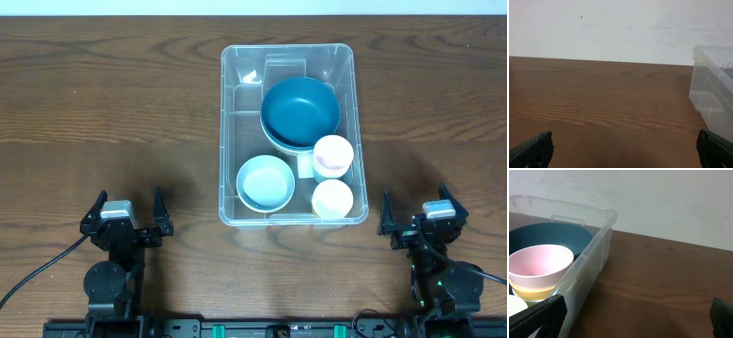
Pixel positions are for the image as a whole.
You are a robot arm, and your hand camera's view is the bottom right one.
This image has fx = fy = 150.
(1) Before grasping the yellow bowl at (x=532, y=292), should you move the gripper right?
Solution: No
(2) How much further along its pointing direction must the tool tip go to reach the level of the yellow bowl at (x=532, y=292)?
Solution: Still 64 millimetres.
